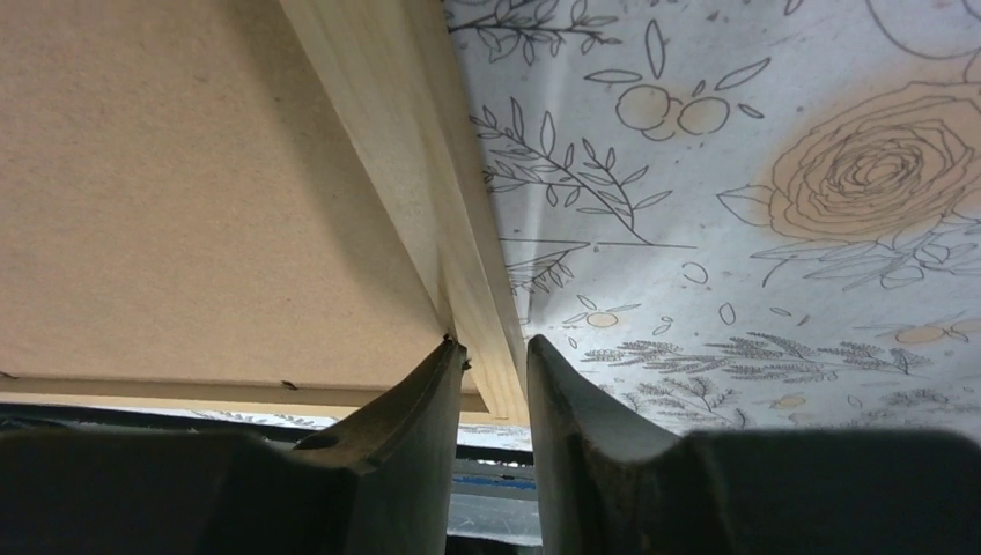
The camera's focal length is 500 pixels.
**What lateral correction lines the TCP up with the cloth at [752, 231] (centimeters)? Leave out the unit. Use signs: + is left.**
-5.7

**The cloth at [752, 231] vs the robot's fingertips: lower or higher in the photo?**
higher

